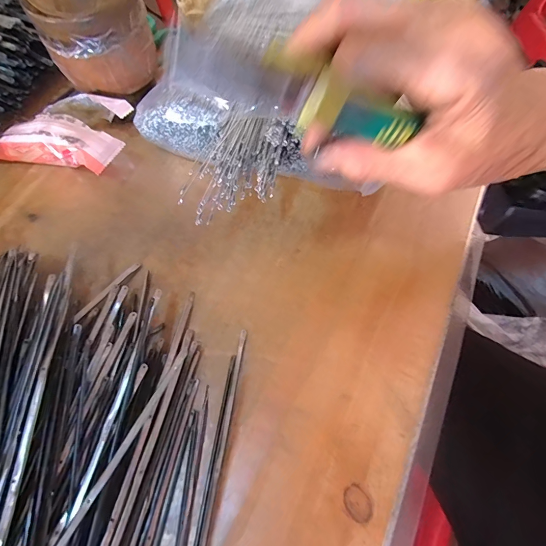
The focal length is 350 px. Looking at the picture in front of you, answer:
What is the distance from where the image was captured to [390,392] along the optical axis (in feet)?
0.828

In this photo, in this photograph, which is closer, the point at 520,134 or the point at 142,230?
the point at 520,134

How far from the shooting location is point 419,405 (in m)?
0.249

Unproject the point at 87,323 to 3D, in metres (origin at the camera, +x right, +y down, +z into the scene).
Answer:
(-0.133, 0.036, 0.249)

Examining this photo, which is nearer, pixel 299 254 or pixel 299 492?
pixel 299 492

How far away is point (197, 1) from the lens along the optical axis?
379 millimetres

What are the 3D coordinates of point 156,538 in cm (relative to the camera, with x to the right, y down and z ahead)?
(-7.1, 16.2, 21.7)

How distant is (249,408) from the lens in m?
0.246

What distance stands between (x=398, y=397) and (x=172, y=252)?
0.676ft

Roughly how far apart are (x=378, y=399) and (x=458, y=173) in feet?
0.547

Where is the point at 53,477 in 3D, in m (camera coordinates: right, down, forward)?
(-0.120, 0.112, 0.193)

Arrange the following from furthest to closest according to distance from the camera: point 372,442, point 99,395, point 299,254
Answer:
point 299,254 → point 372,442 → point 99,395

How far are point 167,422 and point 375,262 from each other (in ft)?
0.649

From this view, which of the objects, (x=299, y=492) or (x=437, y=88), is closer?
(x=437, y=88)

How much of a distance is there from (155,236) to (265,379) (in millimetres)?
150

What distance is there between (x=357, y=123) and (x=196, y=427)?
8.40 inches

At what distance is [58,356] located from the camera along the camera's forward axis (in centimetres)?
21.4

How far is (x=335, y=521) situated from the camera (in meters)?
0.223

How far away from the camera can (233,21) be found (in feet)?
1.029

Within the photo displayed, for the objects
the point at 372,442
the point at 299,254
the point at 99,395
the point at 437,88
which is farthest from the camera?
the point at 299,254

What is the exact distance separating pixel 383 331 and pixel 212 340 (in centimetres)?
13.1

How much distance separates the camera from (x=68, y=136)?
11.02 inches

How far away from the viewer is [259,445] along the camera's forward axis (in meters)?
0.238
